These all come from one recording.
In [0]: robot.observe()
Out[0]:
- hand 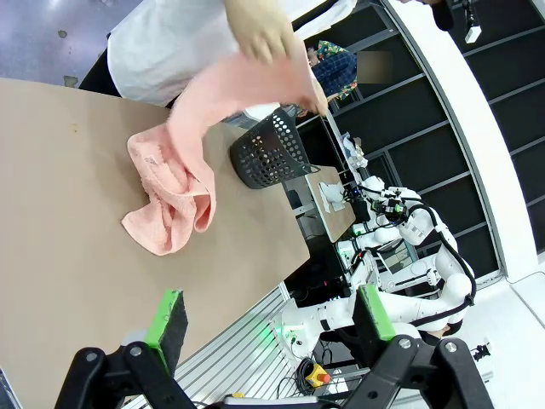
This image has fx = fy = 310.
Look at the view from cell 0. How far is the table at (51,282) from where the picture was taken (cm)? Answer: 36.8 cm
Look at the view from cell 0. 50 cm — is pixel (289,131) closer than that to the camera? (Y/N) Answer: N
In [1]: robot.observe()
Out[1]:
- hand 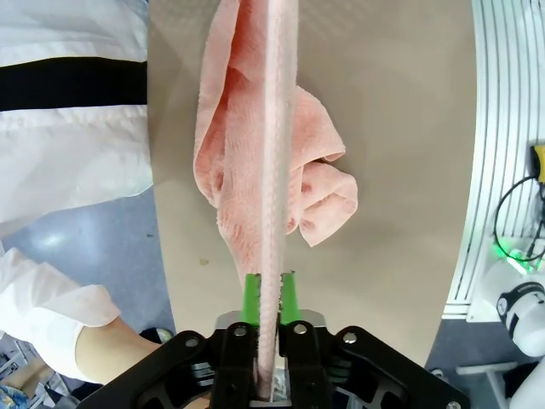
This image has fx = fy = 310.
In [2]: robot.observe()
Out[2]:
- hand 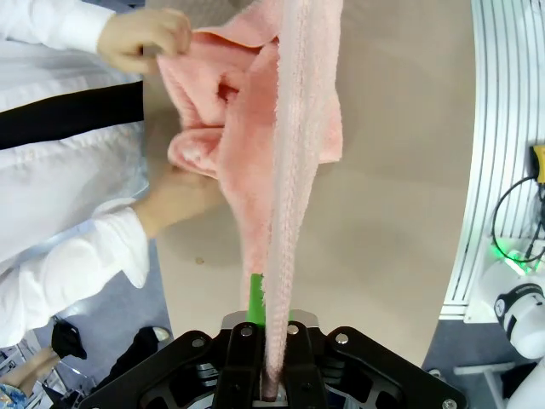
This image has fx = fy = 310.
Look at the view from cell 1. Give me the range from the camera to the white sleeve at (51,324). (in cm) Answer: 26.5 cm
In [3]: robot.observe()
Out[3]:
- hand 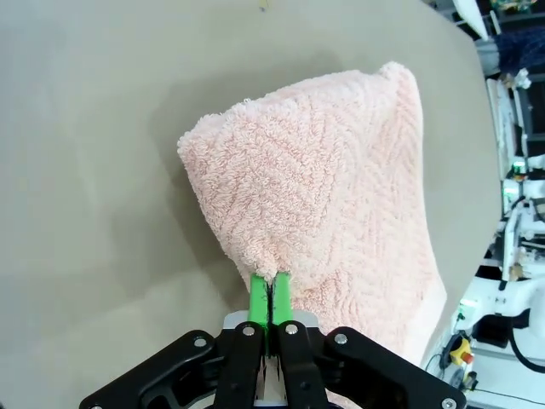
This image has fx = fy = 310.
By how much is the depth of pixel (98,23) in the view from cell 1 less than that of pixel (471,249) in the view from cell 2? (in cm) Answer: 20.9 cm
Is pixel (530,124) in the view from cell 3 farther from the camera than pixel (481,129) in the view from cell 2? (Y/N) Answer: Y
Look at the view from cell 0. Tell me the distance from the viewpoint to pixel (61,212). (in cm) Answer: 42.4 cm
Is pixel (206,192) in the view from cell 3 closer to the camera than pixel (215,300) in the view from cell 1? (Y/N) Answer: Y
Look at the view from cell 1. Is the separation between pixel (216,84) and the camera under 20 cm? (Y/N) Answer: N
